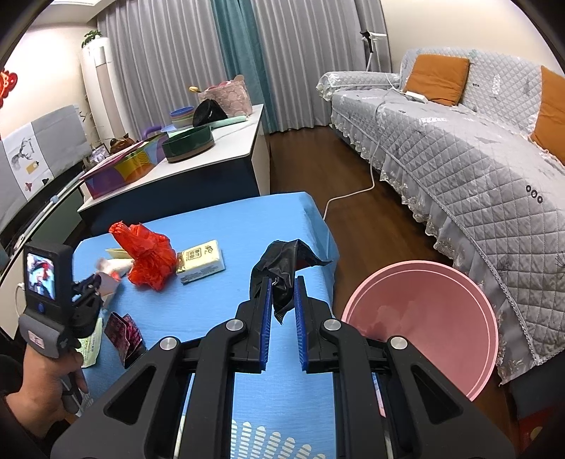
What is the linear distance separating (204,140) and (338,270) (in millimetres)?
545

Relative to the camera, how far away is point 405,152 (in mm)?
658

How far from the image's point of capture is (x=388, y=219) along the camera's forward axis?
811 mm

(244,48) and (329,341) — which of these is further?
(244,48)

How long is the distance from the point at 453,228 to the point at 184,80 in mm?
2416

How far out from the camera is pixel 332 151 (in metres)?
1.470

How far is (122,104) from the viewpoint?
4.672ft

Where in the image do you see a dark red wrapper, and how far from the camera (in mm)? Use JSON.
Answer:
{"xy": [123, 332], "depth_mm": 218}

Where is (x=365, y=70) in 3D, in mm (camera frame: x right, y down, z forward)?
(857, -1671, 1662)

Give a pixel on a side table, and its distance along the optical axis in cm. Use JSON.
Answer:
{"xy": [213, 151], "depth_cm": 47.8}

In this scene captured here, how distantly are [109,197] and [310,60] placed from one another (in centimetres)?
209.3

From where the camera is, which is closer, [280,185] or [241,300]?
[241,300]

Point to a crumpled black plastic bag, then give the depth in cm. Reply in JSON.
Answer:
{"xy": [282, 268], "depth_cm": 12.3}

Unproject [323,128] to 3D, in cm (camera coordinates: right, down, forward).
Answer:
(42.5, -106.7, 203.7)

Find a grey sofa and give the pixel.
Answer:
(477, 159)

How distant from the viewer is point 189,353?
0.214 feet

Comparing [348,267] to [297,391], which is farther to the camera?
[348,267]

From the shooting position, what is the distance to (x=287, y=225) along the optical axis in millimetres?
373

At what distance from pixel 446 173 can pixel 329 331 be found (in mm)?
614

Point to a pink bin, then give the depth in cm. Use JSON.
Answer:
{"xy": [441, 317], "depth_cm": 28.9}

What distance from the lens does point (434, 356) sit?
0.953 ft

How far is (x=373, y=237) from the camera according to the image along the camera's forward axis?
2.455 feet
